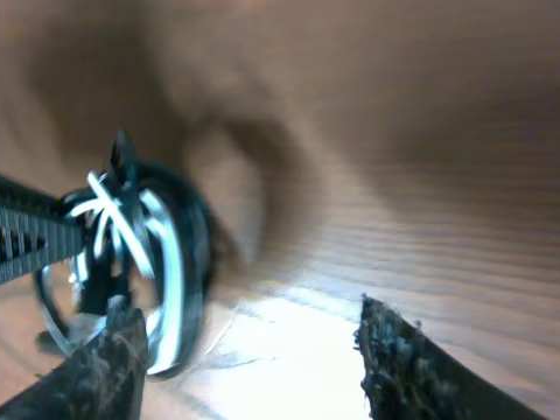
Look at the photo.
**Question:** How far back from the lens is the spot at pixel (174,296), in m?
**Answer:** About 0.163m from the camera.

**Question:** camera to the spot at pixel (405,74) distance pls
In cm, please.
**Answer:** Looks like 17.8cm.

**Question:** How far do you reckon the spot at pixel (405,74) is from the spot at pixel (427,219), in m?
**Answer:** About 0.067m apart.

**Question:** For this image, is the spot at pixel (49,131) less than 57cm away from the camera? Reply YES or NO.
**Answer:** YES

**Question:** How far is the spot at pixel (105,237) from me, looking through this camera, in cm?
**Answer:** Close to 16.3cm.

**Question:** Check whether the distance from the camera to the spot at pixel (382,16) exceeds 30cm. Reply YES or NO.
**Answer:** NO

